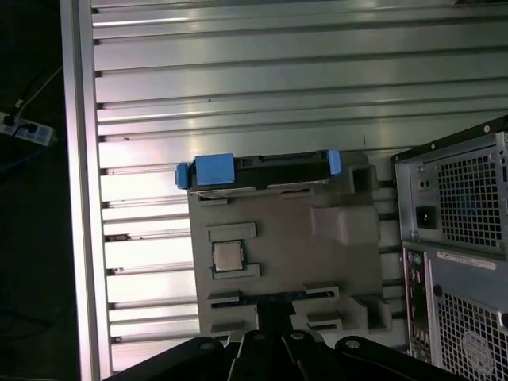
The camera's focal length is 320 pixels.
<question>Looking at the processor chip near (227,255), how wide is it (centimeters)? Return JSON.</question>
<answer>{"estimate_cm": 3.4}</answer>
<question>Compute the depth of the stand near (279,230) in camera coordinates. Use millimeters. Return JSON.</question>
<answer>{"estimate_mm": 370}</answer>
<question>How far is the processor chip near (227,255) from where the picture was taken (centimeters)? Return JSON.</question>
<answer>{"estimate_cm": 35.8}</answer>
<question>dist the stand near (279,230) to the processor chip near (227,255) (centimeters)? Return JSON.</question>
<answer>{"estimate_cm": 6.7}</answer>
